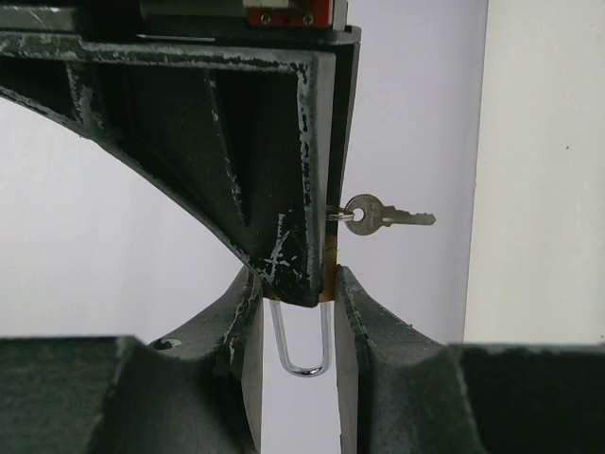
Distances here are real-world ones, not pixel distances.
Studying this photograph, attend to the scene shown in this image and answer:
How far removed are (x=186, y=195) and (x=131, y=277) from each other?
524 mm

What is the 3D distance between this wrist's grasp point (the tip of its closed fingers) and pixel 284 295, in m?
0.028

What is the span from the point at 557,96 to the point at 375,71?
11.52 inches

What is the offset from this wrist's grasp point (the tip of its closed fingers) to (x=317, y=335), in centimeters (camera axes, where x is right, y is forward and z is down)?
(2.3, 46.3, 15.4)

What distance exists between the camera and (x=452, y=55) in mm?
647

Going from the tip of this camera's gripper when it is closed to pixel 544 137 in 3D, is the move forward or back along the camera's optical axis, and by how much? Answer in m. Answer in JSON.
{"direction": "forward", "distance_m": 0.302}

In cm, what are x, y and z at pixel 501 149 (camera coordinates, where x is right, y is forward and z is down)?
(29.1, 53.9, -11.8)

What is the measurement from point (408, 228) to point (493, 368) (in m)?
0.620

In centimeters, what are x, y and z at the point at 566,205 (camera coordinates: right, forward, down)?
(29.1, 40.5, -2.8)

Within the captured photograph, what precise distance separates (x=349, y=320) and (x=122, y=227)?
565 mm

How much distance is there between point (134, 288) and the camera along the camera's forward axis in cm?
57.2

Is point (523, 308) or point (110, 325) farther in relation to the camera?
point (110, 325)

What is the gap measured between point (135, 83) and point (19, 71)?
30 mm

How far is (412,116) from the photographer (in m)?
0.638

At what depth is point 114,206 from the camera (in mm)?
574

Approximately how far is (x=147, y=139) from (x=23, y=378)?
8.5cm

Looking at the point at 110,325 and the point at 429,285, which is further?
the point at 429,285

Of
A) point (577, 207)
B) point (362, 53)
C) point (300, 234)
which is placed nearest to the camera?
point (300, 234)

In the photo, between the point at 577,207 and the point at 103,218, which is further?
the point at 103,218

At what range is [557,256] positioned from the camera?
0.411m

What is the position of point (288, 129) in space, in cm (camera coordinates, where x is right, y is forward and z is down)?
(-0.3, 9.2, -2.5)

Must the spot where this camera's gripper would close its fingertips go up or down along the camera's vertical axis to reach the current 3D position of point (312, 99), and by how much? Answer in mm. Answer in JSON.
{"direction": "up", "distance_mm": 46}

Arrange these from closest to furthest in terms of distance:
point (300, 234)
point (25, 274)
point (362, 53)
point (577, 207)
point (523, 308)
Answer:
point (300, 234), point (577, 207), point (523, 308), point (25, 274), point (362, 53)

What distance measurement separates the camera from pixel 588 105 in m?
0.389

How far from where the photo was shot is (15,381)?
0.104ft

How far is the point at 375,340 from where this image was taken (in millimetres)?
77

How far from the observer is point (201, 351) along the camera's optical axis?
68mm
